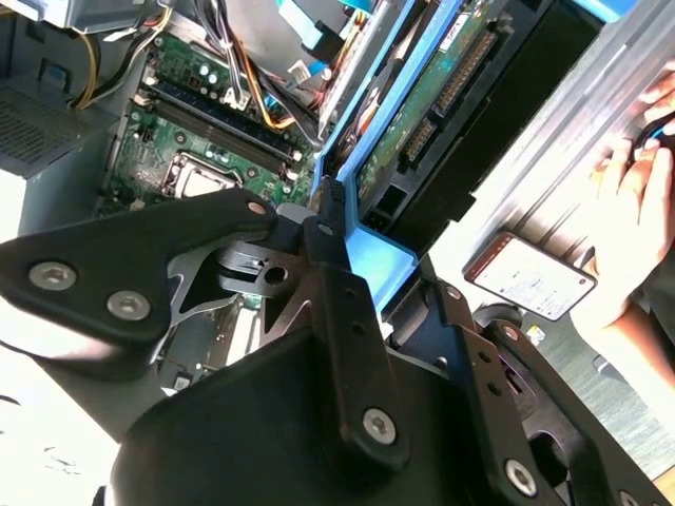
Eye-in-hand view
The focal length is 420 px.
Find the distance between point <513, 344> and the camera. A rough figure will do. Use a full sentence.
The distance between the lens and point <513, 344> is 112 millimetres.
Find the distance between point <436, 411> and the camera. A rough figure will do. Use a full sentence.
The distance between the lens and point <436, 411> is 81 millimetres.
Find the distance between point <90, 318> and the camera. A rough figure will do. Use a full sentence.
The distance between the lens and point <90, 318> is 62 millimetres.
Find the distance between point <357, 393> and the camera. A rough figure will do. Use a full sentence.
The distance between the lens and point <357, 393> is 67 millimetres.
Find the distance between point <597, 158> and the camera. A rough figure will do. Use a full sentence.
The distance between the lens and point <597, 158> is 438 millimetres.
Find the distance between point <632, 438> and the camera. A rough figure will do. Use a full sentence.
The distance between the lens and point <632, 438> is 2149 millimetres.
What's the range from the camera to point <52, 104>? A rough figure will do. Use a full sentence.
Point <52, 104> lies at roughly 360 millimetres from the camera.
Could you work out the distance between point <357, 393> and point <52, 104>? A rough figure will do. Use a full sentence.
The actual distance between point <357, 393> and point <52, 104> is close to 415 millimetres.
